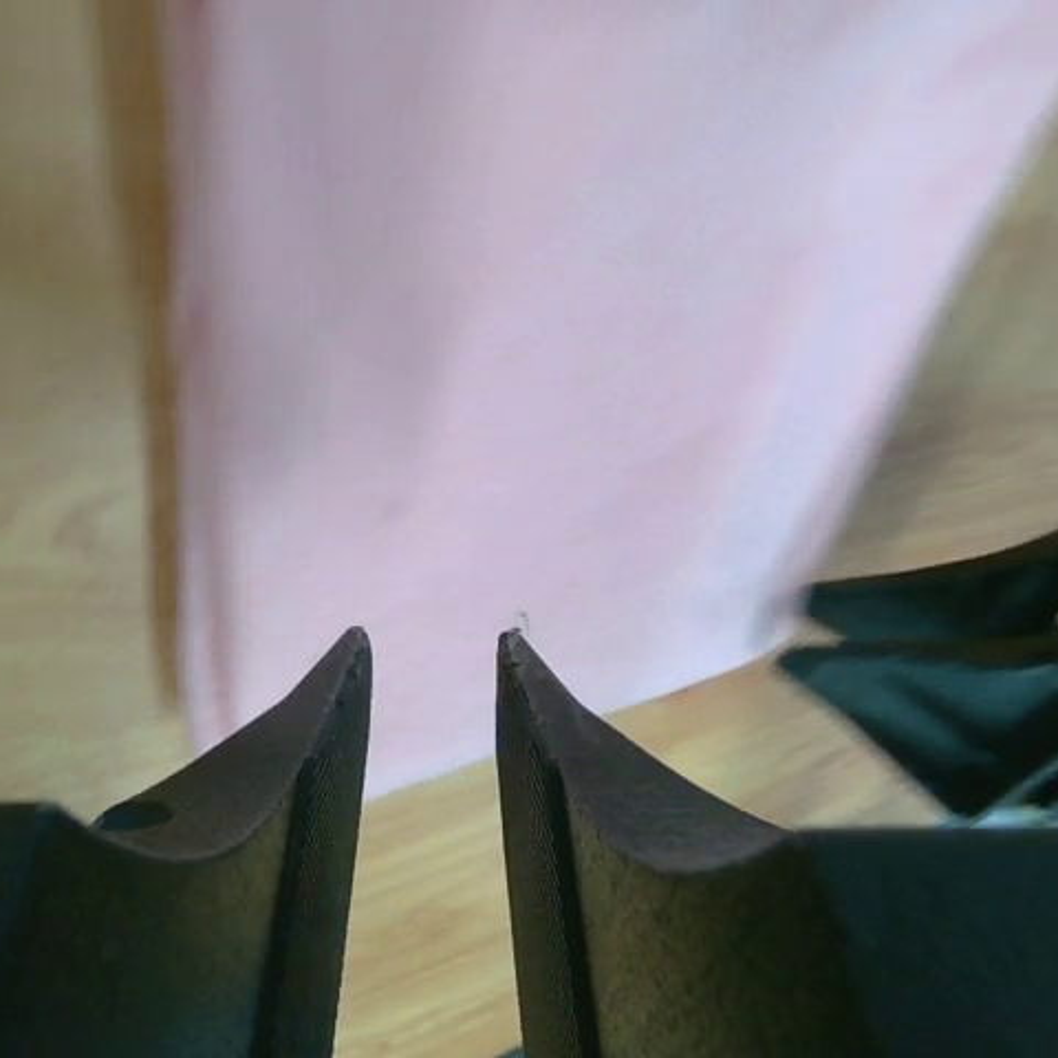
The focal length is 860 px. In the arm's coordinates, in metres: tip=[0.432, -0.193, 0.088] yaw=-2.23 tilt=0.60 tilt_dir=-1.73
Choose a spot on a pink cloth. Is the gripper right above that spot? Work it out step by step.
Pink cloth: pixel (563, 287)
Where the gripper would land: (260, 456)
Error right in the picture ≈ 0.089 m
Error up in the picture ≈ 0.027 m
Picture right, in the arm's axes = (cos(yaw), sin(yaw)) = (cos(-2.23), sin(-2.23)) = (-0.612, -0.790)
Picture up, in the arm's axes = (-sin(yaw), cos(yaw)) = (0.790, -0.612)
Move = error right × picture right + error up × picture up = 0.089 × (-0.612, -0.790) + 0.027 × (0.790, -0.612) = (-0.033, -0.087) m
New position = tip + move = (0.432, -0.193) + (-0.033, -0.087) = (0.399, -0.280) m
Distance to move = √((-0.033)² + (-0.087)²) = 0.093 m
Lined up (within 0.02 m)? 0.093 ≥ 0.02, so no
